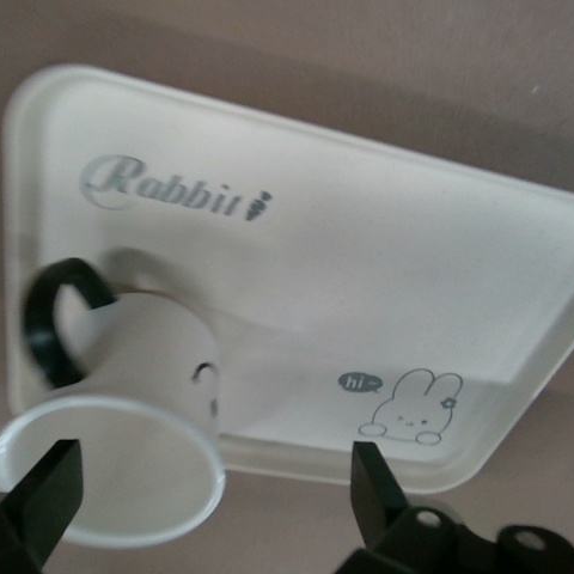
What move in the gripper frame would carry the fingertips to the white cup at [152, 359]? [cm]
3 cm left, 3 cm up, 4 cm forward
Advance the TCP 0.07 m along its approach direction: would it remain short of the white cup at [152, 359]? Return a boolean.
false
